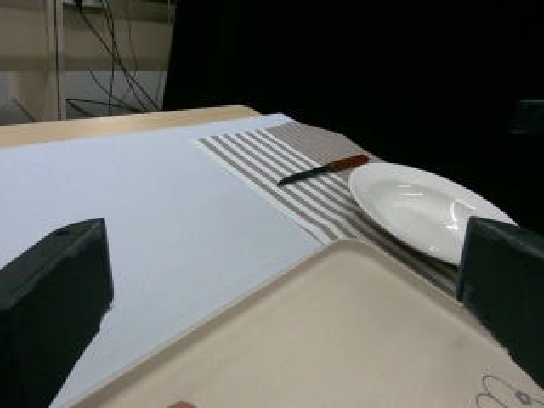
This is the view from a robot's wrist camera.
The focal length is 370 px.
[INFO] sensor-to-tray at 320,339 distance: 27.7 centimeters
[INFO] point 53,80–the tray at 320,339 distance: 177.0 centimeters
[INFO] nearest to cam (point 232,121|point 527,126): point 527,126
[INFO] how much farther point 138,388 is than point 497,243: 13.0 centimeters
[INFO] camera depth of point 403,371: 27.3 centimeters
